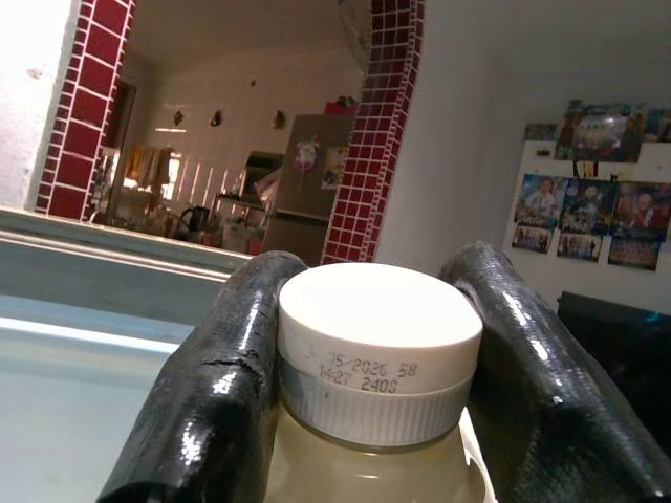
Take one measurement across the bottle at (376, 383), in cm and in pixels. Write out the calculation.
Real span ≈ 3.1 cm
Edges: (280, 383), (470, 383)
Span in the image = 470 - 280 = 190 px
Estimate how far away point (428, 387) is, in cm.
6.3
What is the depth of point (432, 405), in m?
0.06
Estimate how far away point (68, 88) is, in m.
0.68
